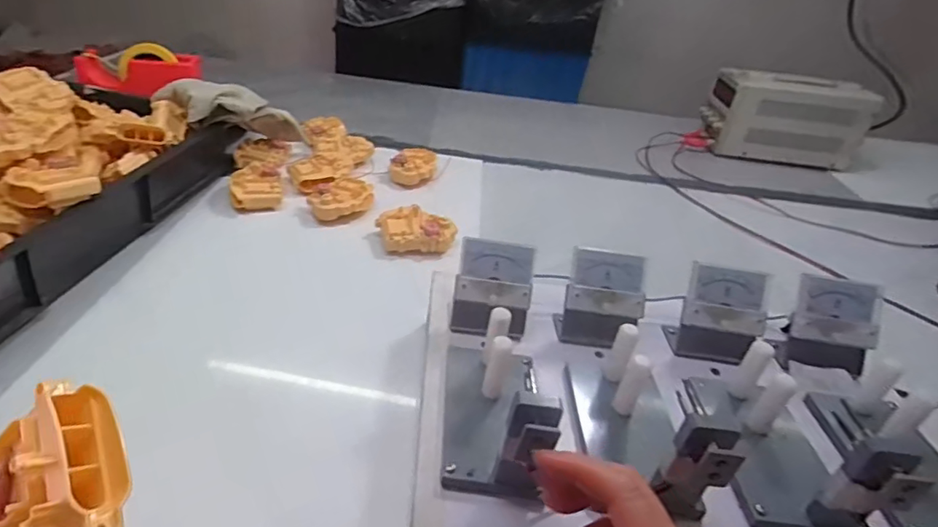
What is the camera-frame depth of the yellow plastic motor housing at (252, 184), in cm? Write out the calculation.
Opposite edges: (228, 187), (283, 187)
Actual span across the line of sight ≈ 8.0 cm
Apparent span = 283 - 228 = 55 px
Focal length ≈ 530 px
Depth = focal length · actual span / apparent span = 530 · 8.0 / 55 = 77.1 cm
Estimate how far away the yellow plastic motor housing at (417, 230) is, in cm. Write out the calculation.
Opposite edges: (378, 228), (457, 230)
Actual span across the line of sight ≈ 10.6 cm
Apparent span = √((457 - 378)² + (230 - 228)²) = 79 px
Depth = focal length · actual span / apparent span = 530 · 10.6 / 79 = 71.1 cm
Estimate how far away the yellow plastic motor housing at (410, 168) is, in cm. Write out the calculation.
Opposite edges: (388, 167), (437, 167)
Actual span across the line of sight ≈ 8.1 cm
Apparent span = 437 - 388 = 49 px
Depth = focal length · actual span / apparent span = 530 · 8.1 / 49 = 87.6 cm
